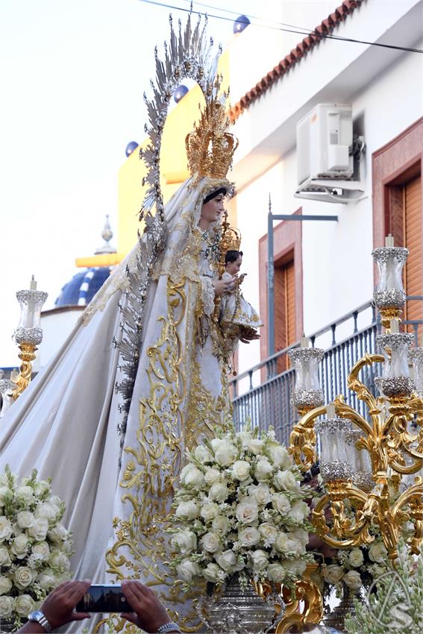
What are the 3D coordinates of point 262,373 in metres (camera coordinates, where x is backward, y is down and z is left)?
(-24.48, 0.52, -0.47)

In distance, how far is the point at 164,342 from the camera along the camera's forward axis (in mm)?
9364

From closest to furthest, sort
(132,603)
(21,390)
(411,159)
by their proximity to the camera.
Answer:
(132,603), (21,390), (411,159)

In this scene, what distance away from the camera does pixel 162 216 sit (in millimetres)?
9606

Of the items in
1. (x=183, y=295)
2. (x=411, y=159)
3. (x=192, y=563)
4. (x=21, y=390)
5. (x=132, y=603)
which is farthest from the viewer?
(x=411, y=159)

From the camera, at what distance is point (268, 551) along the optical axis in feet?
26.4

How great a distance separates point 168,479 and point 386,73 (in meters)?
11.8

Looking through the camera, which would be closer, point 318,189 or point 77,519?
point 77,519

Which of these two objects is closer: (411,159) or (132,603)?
(132,603)

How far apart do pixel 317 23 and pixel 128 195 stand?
7.84 metres

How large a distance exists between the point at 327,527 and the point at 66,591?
8.62 ft

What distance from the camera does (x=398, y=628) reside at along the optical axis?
15.9 feet

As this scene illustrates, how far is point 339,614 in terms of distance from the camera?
924 cm

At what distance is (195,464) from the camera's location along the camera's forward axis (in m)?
8.32

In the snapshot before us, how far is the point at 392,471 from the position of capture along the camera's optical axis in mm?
9166

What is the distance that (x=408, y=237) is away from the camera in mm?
20195

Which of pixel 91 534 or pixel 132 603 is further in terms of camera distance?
pixel 91 534

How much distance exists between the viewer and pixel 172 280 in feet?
31.4

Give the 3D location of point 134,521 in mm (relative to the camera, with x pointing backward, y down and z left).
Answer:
(-8791, 678, 255)

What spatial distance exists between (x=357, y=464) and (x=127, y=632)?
155cm

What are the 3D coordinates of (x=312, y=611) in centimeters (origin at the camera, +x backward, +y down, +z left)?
(-881, 98, -33)

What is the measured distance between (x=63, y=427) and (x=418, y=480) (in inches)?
51.1

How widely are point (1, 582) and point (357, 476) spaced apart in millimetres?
1852
